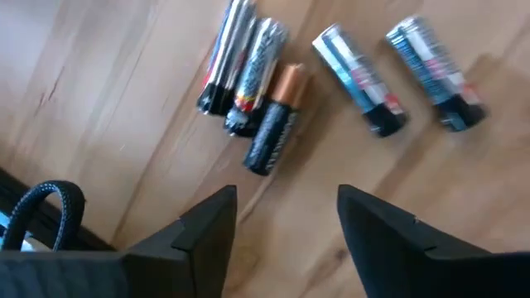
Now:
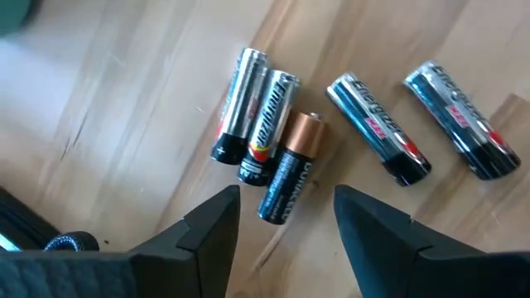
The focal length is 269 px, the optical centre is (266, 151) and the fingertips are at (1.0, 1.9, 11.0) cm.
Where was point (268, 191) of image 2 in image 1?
[254, 142]
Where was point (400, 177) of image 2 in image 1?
[377, 128]
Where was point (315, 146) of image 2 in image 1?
[300, 97]
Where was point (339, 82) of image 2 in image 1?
[326, 35]
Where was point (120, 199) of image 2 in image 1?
[98, 158]
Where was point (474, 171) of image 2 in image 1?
[446, 123]
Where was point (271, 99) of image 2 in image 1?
[258, 50]
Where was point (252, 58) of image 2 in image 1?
[241, 6]
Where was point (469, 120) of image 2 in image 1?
[444, 73]
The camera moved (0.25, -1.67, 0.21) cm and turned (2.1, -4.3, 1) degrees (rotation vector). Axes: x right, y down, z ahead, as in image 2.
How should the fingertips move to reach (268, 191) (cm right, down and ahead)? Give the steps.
Same point in image 1: (254, 142)
Lens distortion: small
Corrected for the turn = (254, 142) rotated by (-2.1, 4.3, -1) degrees = (274, 152)
Disparity in y = 152 - 191 = -39 px
Pixels from centre = 152 - 151 = 1 px
Depth = (focal length · move down - pixels from centre · move ahead) / disparity = (269 · (-1.67) - 1 · 0.21) / (-39) = (-449.23 - 0.21) / (-39) = -449.44 / (-39) = 11.5 cm
Right of the camera = (x - centre x) · depth / focal length = (268 - 266) · 11.5 / 269 = 0.1 cm
Down from the camera = (y - centre y) · depth / focal length = (191 - 151) · 11.5 / 269 = 1.7 cm
From the fingertips = (right, down, depth) - fingertips = (0.1, 1.7, 11.5) - (1.0, 1.9, 11.0) = (-0.9, -0.2, 0.5) cm
Between the fingers? maybe
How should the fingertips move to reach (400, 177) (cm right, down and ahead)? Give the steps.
Same point in image 1: (377, 128)
Lens distortion: small
Corrected for the turn = (377, 128) rotated by (-2.1, 4.3, -1) degrees = (401, 135)
Disparity in y = 135 - 177 = -42 px
Pixels from centre = 135 - 151 = -16 px
Depth = (focal length · move down - pixels from centre · move ahead) / disparity = (269 · (-1.67) - (-16) · 0.21) / (-42) = (-449.23 - (-3.36)) / (-42) = -445.87 / (-42) = 10.6 cm
Right of the camera = (x - centre x) · depth / focal length = (400 - 266) · 10.6 / 269 = 5.3 cm
Down from the camera = (y - centre y) · depth / focal length = (177 - 151) · 10.6 / 269 = 1.0 cm
From the fingertips = (right, down, depth) - fingertips = (5.3, 1.0, 10.6) - (1.0, 1.9, 11.0) = (4.3, -0.9, -0.4) cm
Between the fingers? maybe
